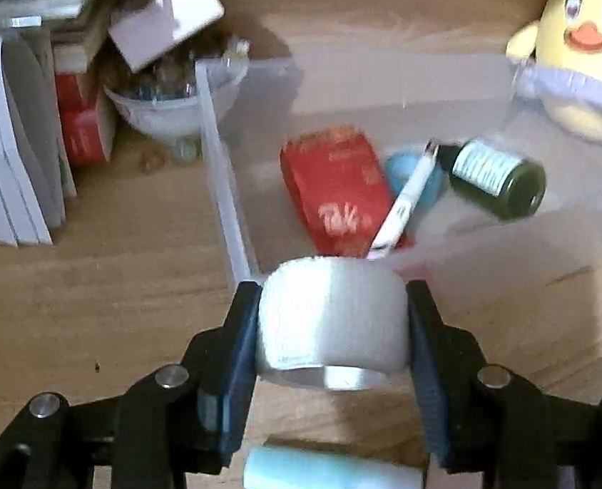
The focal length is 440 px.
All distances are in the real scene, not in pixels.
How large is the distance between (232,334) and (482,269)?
0.133m

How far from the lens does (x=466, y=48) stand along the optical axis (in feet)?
1.269

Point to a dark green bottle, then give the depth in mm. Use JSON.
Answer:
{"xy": [498, 174], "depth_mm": 232}

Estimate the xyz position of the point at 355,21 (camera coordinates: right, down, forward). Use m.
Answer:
(0.046, -0.194, 0.345)

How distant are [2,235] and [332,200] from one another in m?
0.209

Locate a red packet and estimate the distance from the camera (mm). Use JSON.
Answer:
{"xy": [335, 193], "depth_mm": 252}

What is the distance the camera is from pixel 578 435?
63mm

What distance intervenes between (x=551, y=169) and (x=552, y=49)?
12.5 cm

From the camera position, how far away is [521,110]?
0.314 m

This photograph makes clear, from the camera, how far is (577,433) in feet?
0.209

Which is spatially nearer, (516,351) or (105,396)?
(105,396)

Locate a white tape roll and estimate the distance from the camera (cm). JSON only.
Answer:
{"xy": [331, 328], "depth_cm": 9.5}

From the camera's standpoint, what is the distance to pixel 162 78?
255 millimetres

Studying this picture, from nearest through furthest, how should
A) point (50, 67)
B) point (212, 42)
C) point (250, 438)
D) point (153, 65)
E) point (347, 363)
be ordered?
point (347, 363), point (250, 438), point (50, 67), point (153, 65), point (212, 42)

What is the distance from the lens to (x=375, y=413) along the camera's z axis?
19.1cm

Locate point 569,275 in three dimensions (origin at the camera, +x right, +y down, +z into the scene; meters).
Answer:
(0.172, 0.025, 0.245)

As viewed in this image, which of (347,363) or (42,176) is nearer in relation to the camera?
(347,363)

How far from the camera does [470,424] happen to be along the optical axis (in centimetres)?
6.9

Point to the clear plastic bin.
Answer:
(227, 185)

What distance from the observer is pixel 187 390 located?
78mm

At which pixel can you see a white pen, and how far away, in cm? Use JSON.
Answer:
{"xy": [401, 208], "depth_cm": 23.7}

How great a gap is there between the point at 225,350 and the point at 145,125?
228 mm

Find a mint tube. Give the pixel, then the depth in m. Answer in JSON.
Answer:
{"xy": [331, 482], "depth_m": 0.156}
